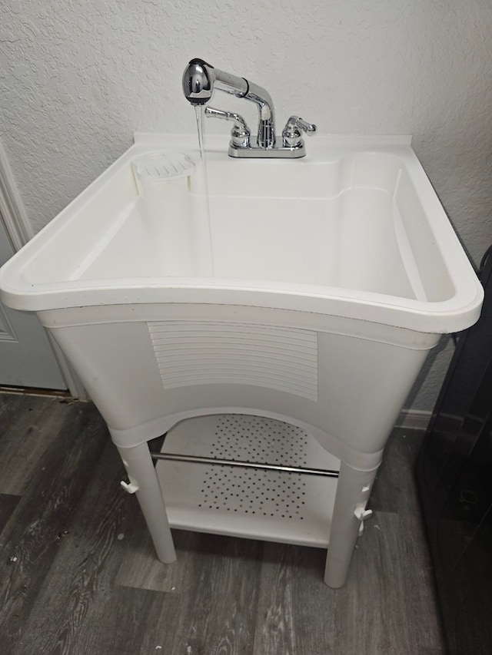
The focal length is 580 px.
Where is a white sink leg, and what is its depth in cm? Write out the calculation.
Pixel: (346, 521)
Edges: (334, 587), (357, 471)
Span in pixels = sqrt((357 - 334)**2 + (587 - 471)**2) = 118 px
Physical span ~ 21.7 cm
Depth = focal length * physical span / span in pixels = 580 * 21.7 / 118 = 106.7 cm
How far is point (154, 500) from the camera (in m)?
1.113
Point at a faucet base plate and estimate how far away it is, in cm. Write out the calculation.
Pixel: (267, 152)
Edges: (229, 151), (305, 152)
Span in pixels = sqrt((305 - 229)**2 + (152 - 151)**2) = 76 px
Physical span ~ 14.5 cm
Depth = focal length * physical span / span in pixels = 580 * 14.5 / 76 = 110.7 cm
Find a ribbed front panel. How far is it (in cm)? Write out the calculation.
Pixel: (236, 355)
Edges: (154, 347), (316, 364)
Span in pixels = sqrt((316 - 154)**2 + (364 - 347)**2) = 163 px
Physical span ~ 23.7 cm
Depth = focal length * physical span / span in pixels = 580 * 23.7 / 163 = 84.3 cm
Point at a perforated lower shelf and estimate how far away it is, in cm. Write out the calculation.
Pixel: (248, 486)
Edges: (159, 461), (333, 501)
Span in pixels = sqrt((333 - 159)**2 + (501 - 461)**2) = 179 px
Physical span ~ 38.6 cm
Depth = focal length * physical span / span in pixels = 580 * 38.6 / 179 = 125.1 cm
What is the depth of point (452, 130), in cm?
112.5
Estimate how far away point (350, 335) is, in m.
0.770
